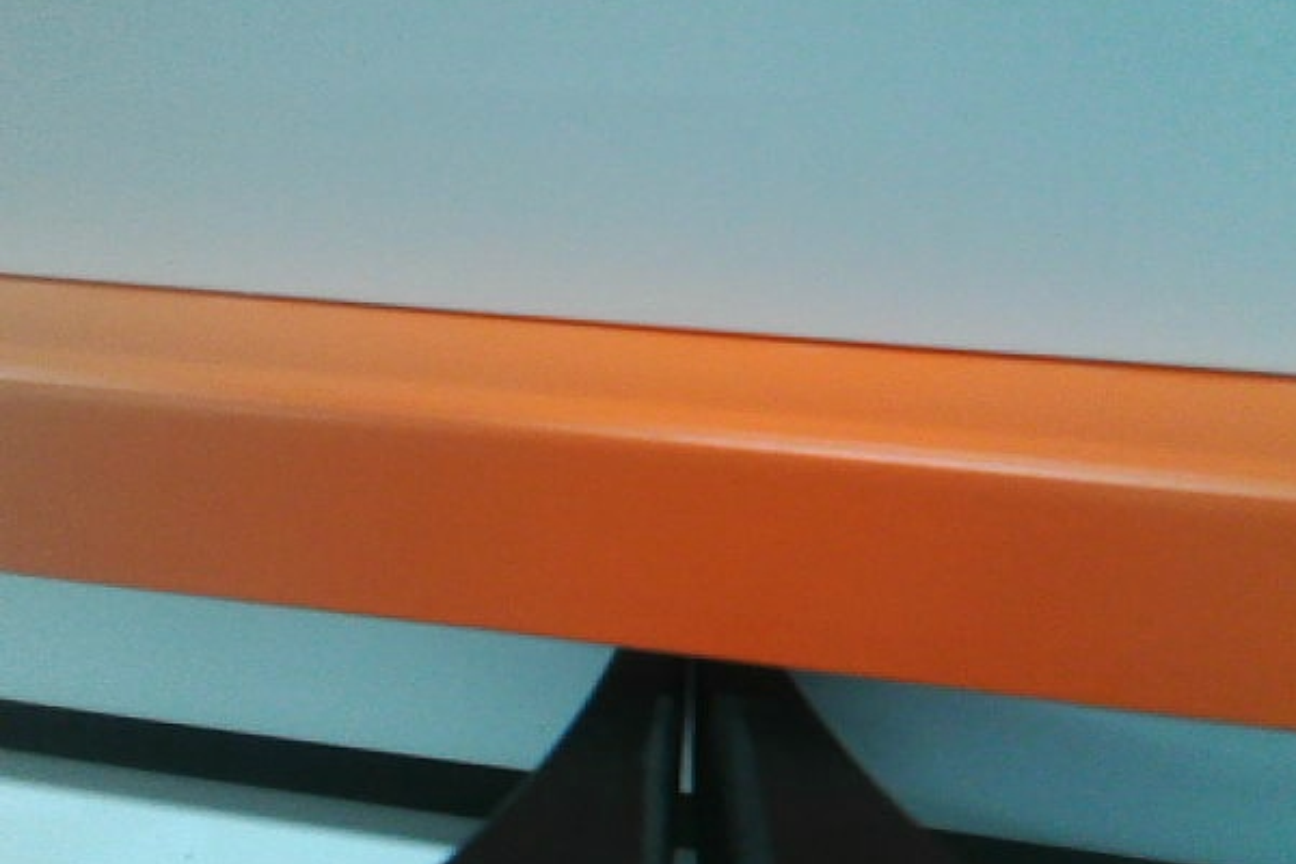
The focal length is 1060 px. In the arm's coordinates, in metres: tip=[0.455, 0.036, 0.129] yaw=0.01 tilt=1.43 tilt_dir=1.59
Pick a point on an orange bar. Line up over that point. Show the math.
Orange bar: at (692, 504)
Where the gripper would land: (694, 690)
Offset right in the image: about 0.000 m
Offset up in the image: about -0.019 m (measured in the arm's xy plane; from this camera angle, the point appears above the landing spot)
Image right, in the arm's axes = (cos(yaw), sin(yaw)) = (cos(0.01), sin(0.01)) = (1.000, 0.010)
Image up, in the arm's axes = (-sin(yaw), cos(yaw)) = (-0.010, 1.000)
Move = offset right * image right + offset up * image up = 0.000 * (1.000, 0.010) + (-0.019) * (-0.010, 1.000) = (0.000, -0.019) m
Target = tip + move = (0.455, 0.036) + (0.000, -0.019) = (0.455, 0.017) m
Distance to move = sqrt(0.000^2 + (-0.019)^2) = 0.019 m
Already lined up (within 0.02 m)? 0.019 < 0.02, so yes
